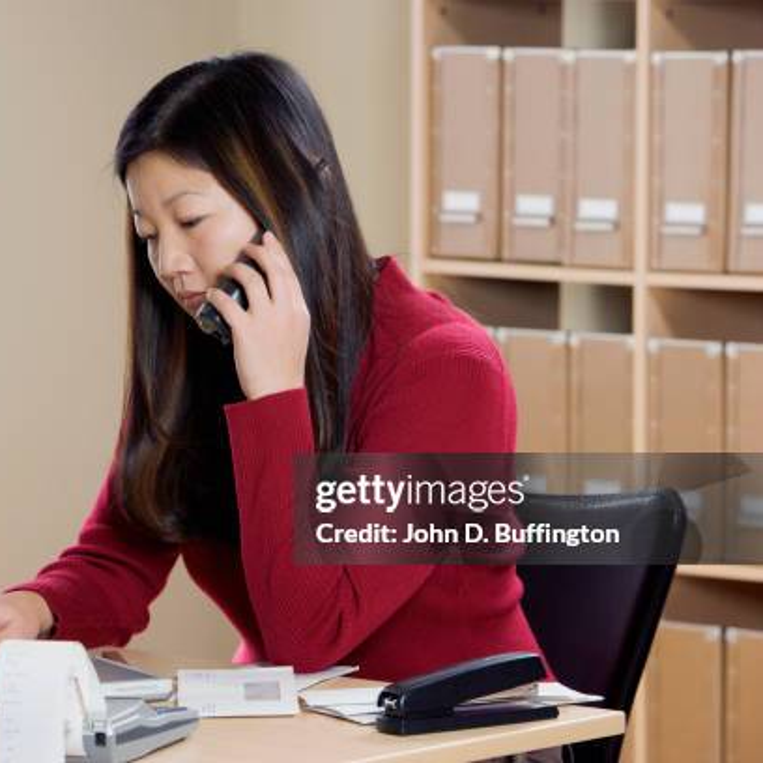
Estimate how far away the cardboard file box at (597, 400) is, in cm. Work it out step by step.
Edge pixels: (600, 334), (600, 453)
Actual size ≈ 23.1 cm
Size in pixels = 453 - 334 = 119 px
Focal length ≈ 2800 px
Distance from the camera = focal length * actual size / size in pixels = 2800 * 23.1 / 119 = 543.5 cm
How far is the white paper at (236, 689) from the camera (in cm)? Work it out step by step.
Edge pixels: (175, 694), (298, 692)
Actual size ≈ 13.2 cm
Size in pixels = sqrt((298 - 175)^2 + (694 - 692)^2) = 123 px
Distance from the camera = focal length * actual size / size in pixels = 2800 * 13.2 / 123 = 300.5 cm
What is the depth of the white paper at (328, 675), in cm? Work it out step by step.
Edge pixels: (295, 688), (357, 668)
Actual size ≈ 7.2 cm
Size in pixels = sqrt((357 - 295)^2 + (688 - 668)^2) = 65 px
Distance from the camera = focal length * actual size / size in pixels = 2800 * 7.2 / 65 = 310.2 cm
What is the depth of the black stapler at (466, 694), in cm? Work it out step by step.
Edge pixels: (376, 727), (555, 705)
Actual size ≈ 18.1 cm
Size in pixels = sqrt((555 - 376)^2 + (727 - 705)^2) = 180 px
Distance from the camera = focal length * actual size / size in pixels = 2800 * 18.1 / 180 = 281.6 cm
